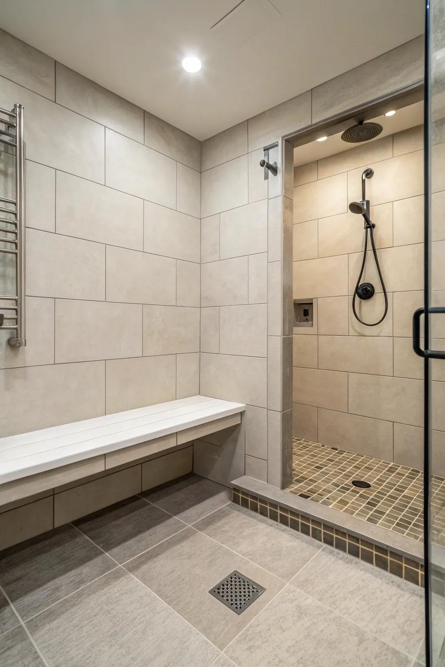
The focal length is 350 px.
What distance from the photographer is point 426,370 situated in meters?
1.15

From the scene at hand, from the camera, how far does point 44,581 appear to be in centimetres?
168

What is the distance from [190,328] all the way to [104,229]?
3.21ft

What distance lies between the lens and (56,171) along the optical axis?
2018 mm

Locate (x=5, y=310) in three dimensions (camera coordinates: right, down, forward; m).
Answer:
(-1.12, -0.12, 1.82)

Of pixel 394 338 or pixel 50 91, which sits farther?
pixel 394 338

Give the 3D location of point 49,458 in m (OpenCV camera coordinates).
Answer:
(-0.76, 0.55, 1.55)

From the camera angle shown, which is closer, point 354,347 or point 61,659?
point 61,659

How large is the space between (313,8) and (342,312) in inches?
82.0

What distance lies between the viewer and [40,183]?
1949mm

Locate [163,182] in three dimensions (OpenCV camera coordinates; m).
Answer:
(-0.44, -1.12, 2.61)

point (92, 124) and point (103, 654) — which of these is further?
point (92, 124)

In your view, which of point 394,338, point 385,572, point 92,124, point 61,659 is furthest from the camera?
point 394,338

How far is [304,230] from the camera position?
3.37 m

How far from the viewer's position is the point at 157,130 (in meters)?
2.56

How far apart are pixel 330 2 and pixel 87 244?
1.75 meters

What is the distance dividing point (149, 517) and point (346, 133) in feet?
9.85

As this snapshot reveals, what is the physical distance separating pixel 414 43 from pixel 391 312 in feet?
5.62

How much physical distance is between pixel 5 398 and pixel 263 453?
162cm

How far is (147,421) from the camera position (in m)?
2.15

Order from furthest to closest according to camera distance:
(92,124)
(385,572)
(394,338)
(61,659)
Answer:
1. (394,338)
2. (92,124)
3. (385,572)
4. (61,659)

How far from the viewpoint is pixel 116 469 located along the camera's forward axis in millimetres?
2367

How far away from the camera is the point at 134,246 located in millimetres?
2420
